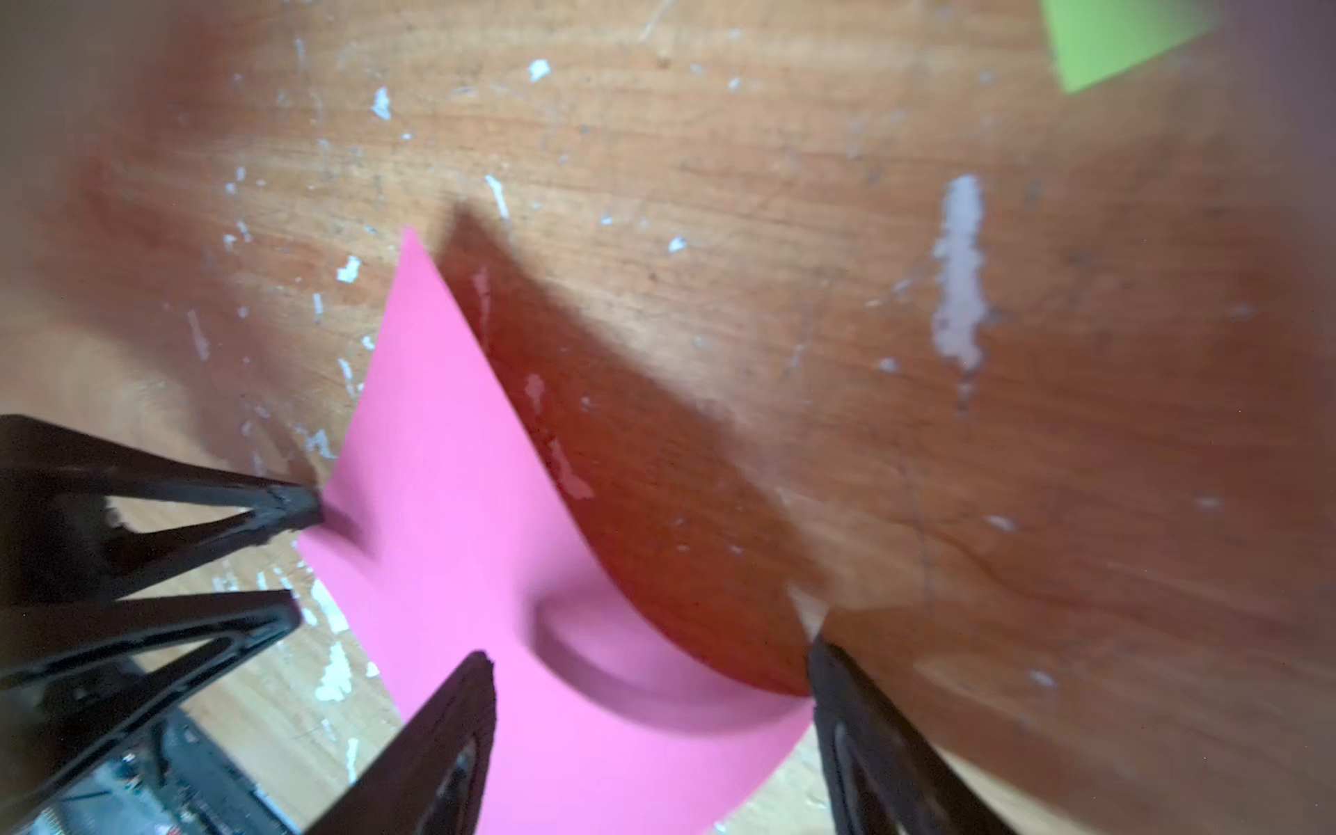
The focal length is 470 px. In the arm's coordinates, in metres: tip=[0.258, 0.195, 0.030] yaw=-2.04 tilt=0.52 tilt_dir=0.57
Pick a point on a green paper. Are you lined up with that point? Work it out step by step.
Green paper: pixel (1106, 36)
Spot straight below the gripper: (689, 625)
Gap right in the image ≈ 0.059 m
Gap up in the image ≈ 0.103 m
Image right, in the arm's axes = (cos(yaw), sin(yaw)) = (cos(-2.04), sin(-2.04)) = (-0.452, -0.892)
Image up, in the arm's axes = (-sin(yaw), cos(yaw)) = (0.892, -0.452)
Move = gap right · image right + gap up · image up = 0.059 · (-0.452, -0.892) + 0.103 · (0.892, -0.452) = (0.065, -0.099) m
New position = tip + move = (0.258, 0.195) + (0.065, -0.099) = (0.323, 0.096) m
Length of the move = √(0.065² + (-0.099)²) = 0.118 m
Lined up (within 0.02 m)? 0.118 ≥ 0.02, so no
